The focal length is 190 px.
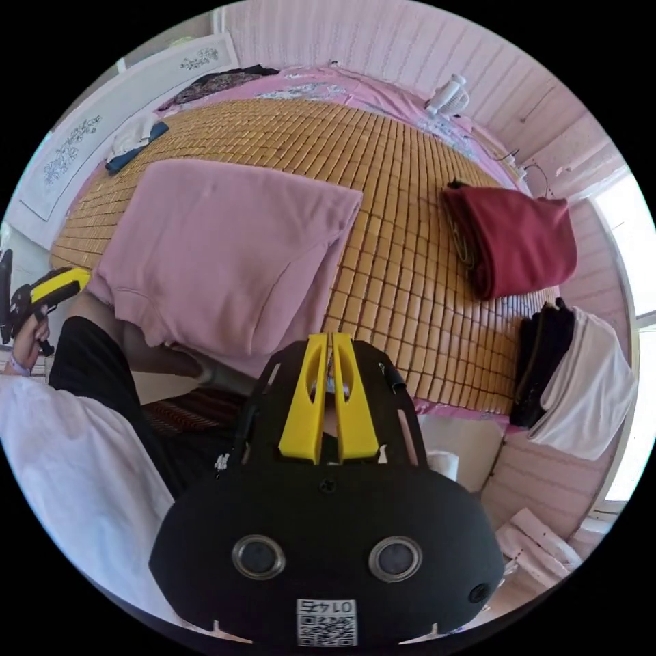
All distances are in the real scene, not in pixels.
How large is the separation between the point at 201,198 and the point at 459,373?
1.824ft

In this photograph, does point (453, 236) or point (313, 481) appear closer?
point (313, 481)

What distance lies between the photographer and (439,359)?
28.5cm

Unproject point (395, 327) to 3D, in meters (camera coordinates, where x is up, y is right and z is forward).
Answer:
(0.009, 0.100, 0.281)

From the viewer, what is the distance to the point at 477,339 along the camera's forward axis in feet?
0.993

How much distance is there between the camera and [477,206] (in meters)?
0.244

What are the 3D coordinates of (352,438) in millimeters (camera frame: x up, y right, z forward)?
(-37, 8, 61)

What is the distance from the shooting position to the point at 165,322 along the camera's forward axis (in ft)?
0.761

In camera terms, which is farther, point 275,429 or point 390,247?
point 390,247

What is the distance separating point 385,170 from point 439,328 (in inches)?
14.01

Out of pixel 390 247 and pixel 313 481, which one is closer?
pixel 313 481

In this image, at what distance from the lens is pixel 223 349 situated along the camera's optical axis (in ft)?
0.794

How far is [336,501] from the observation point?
0.040 m

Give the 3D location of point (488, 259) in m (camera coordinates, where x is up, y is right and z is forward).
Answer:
(0.129, 0.277, 0.250)

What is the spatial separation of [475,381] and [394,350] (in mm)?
187

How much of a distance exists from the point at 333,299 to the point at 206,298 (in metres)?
0.185

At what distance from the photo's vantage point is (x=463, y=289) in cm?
31.0

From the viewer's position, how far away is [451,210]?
0.997 feet

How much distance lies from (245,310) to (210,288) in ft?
0.222

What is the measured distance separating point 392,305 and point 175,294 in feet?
1.101

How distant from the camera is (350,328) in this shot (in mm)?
271
